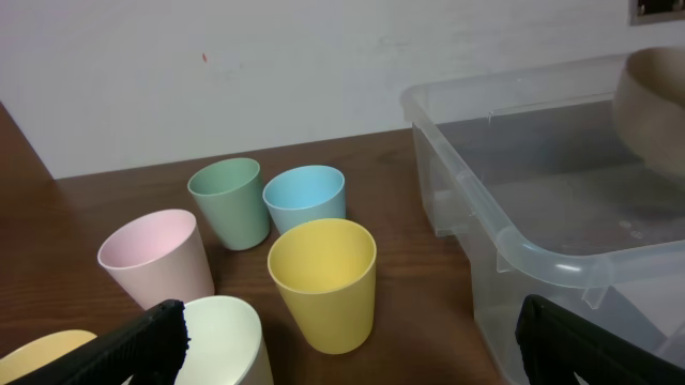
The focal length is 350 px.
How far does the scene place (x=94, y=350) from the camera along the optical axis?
6.6 cm

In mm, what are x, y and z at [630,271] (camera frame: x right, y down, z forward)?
(117, 32, 140)

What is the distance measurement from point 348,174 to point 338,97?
14.5cm

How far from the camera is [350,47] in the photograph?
52.2 centimetres

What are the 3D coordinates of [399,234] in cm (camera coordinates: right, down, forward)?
(5.9, 4.4, 37.4)

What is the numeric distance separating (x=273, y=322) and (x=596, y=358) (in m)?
0.275

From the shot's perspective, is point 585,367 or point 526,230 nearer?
point 585,367

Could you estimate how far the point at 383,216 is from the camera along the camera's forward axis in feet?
1.329

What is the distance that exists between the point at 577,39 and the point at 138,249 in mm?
643

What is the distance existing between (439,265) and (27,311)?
0.417 metres

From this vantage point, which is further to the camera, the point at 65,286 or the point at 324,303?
the point at 65,286

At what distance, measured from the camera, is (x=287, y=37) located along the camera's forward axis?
51.4 cm

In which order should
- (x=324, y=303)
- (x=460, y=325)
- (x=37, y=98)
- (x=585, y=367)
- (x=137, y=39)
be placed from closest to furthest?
1. (x=585, y=367)
2. (x=324, y=303)
3. (x=460, y=325)
4. (x=137, y=39)
5. (x=37, y=98)

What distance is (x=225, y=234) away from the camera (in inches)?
14.68

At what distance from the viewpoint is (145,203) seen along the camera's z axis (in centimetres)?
50.8

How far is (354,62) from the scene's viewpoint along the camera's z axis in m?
0.534

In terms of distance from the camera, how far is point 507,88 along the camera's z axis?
0.359 meters

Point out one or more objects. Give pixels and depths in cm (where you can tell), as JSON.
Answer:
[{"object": "container", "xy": [535, 251], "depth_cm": 15.4}, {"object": "bowl", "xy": [654, 107]}]
